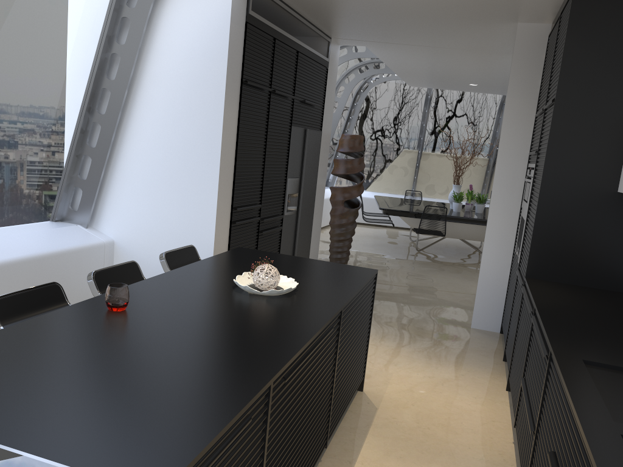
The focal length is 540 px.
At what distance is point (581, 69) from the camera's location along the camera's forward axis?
11.6 ft

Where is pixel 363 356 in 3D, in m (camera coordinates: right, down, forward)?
(0.34, 0.80, 3.52)

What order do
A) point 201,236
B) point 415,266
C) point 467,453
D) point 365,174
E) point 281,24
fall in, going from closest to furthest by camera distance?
point 467,453, point 201,236, point 281,24, point 415,266, point 365,174

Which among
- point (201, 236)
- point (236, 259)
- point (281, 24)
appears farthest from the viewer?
point (281, 24)

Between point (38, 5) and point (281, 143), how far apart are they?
8.08ft

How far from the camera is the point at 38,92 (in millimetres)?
4016

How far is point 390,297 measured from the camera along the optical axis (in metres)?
6.20

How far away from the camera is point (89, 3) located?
4.09 meters

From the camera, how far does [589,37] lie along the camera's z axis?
3.50m

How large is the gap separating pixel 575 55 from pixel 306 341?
2.76 m

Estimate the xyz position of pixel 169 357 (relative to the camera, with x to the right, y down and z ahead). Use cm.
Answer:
(-49, 42, 184)

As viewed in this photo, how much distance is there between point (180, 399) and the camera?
157 centimetres

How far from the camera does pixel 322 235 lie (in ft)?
32.8

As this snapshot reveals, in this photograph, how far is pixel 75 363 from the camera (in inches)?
68.0

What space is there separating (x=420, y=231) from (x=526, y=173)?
11.7ft

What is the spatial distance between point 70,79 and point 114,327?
9.56 feet

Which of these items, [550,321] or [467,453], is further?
[467,453]

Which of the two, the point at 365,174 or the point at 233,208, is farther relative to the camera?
the point at 365,174

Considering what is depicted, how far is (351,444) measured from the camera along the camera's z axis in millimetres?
3014

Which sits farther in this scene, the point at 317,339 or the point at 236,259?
the point at 236,259

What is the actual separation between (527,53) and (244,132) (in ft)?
8.76

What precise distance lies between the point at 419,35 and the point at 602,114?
9.04 ft

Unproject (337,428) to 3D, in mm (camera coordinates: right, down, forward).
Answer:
(152, 1146, 3162)
